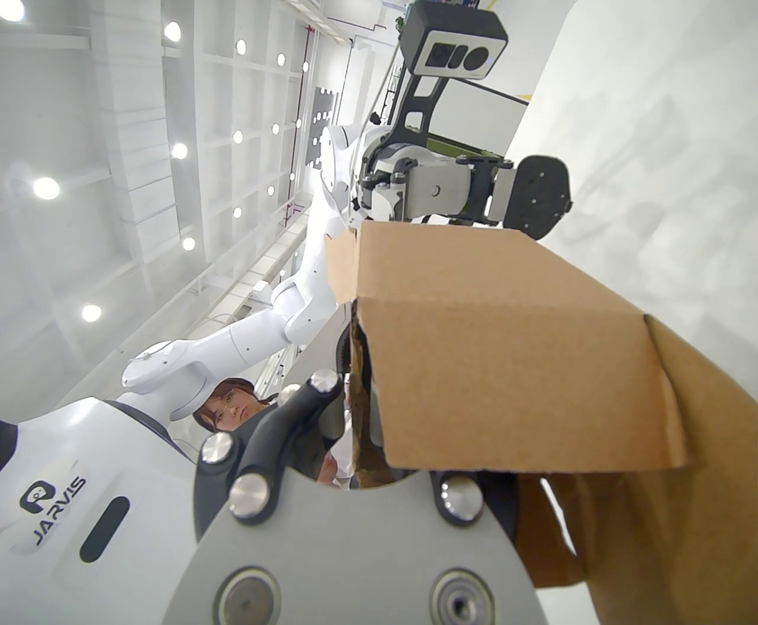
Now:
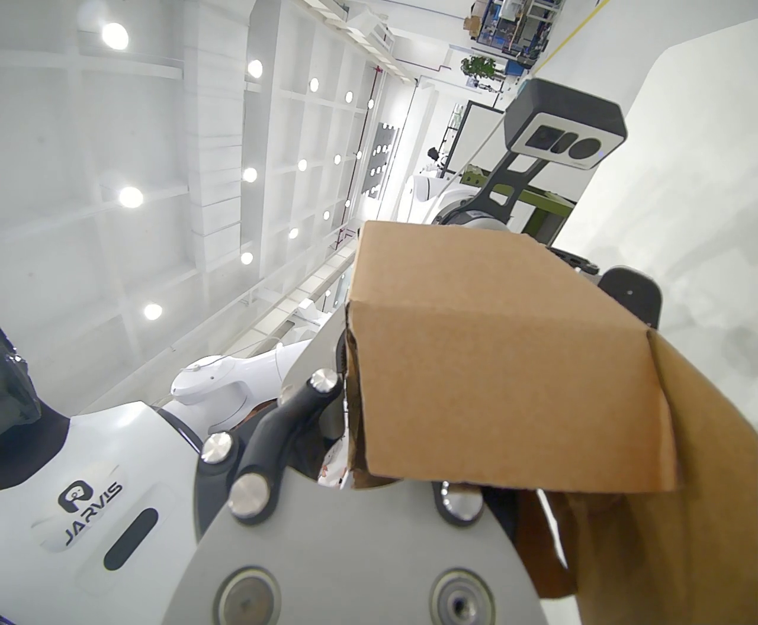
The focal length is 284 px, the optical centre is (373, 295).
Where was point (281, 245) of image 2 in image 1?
[225, 226]
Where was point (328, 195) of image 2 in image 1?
[270, 168]
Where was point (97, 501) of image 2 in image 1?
[61, 497]
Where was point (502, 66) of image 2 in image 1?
hidden
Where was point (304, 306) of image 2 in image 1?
[259, 288]
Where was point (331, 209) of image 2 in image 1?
[275, 183]
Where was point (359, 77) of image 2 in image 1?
[290, 38]
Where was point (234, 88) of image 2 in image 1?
[150, 55]
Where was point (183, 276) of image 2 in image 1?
[119, 270]
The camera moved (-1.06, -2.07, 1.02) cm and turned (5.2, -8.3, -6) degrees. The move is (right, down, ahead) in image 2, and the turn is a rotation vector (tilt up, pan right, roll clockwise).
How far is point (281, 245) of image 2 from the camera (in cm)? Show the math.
In image 1: (225, 226)
Lens distortion: small
Without the rotation = (225, 226) rotated by (-5.2, 8.3, 6) degrees = (282, 244)
Parallax in x = 282 - 281 = 1 px, too small to triangulate
Estimated depth: about 564.9 cm
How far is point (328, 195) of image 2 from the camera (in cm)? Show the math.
In image 1: (270, 168)
Lens distortion: small
Without the rotation = (270, 168) rotated by (-5.2, 8.3, 6) degrees = (329, 195)
Parallax in x = 329 - 328 = 1 px, too small to triangulate
Estimated depth: about 624.4 cm
